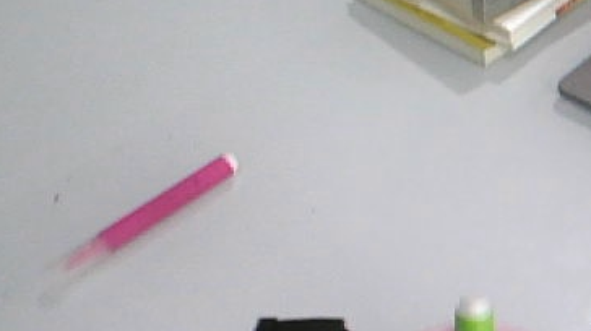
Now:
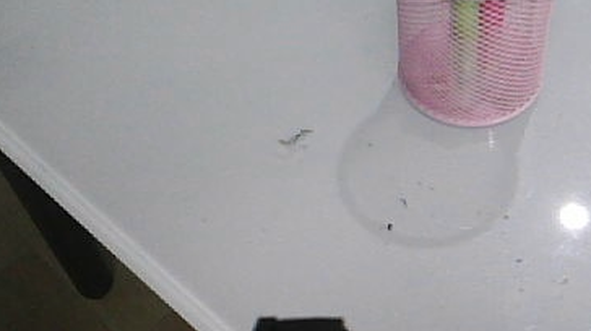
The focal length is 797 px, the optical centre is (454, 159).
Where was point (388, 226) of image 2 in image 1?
out of view
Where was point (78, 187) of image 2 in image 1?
out of view
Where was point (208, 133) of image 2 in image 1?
out of view
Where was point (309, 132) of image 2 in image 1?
out of view
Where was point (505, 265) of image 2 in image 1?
out of view
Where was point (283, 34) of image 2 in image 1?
out of view
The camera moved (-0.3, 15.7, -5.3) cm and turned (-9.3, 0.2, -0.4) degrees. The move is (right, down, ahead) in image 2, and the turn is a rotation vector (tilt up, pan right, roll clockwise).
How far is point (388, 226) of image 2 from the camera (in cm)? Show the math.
Same point in image 1: out of view, so can't triangulate
Estimated depth ~ 39.3 cm
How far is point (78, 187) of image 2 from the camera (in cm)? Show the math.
Same point in image 1: out of view, so can't triangulate
Estimated depth ~ 40.5 cm
